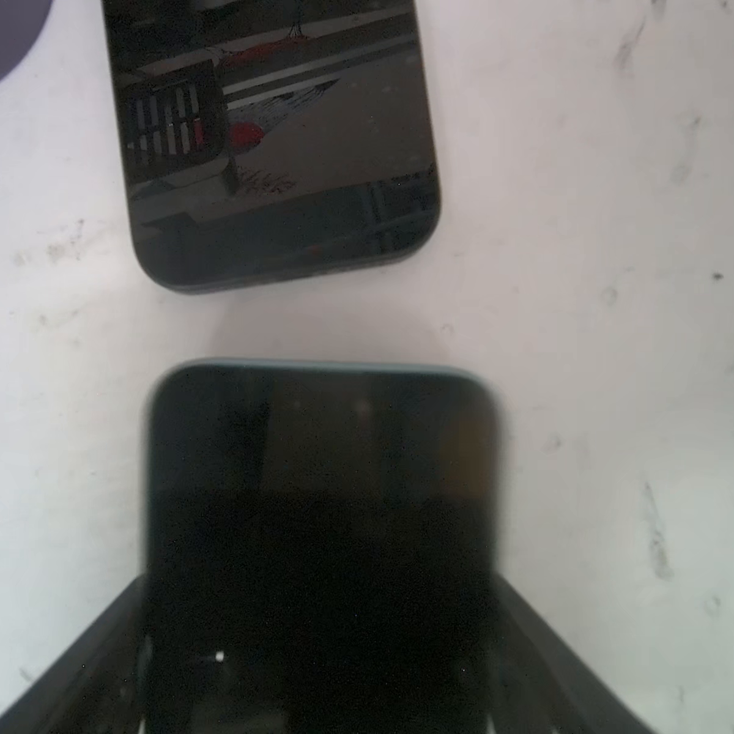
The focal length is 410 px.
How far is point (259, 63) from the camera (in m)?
0.096
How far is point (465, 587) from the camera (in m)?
0.083
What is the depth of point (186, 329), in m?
0.100
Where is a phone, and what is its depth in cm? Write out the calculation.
Position in the image: (271, 98)
Edges: (120, 149), (429, 112)
Size in pixels = √((429 − 120)² + (149 − 112)²) = 311 px
True size ≈ 7.3 cm
Depth = focal length × true size / size in pixels = 410 × 7.3 / 311 = 9.6 cm
